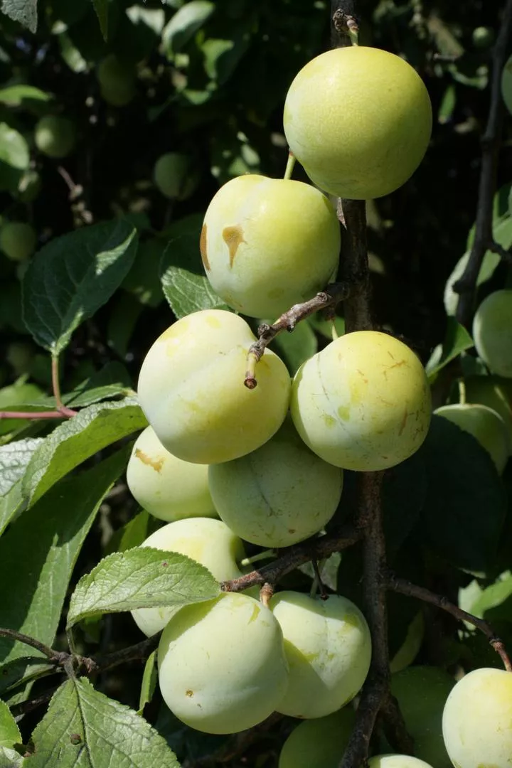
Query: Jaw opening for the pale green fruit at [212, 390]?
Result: approx. 0.039 m
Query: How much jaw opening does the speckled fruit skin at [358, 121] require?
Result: approx. 0.040 m
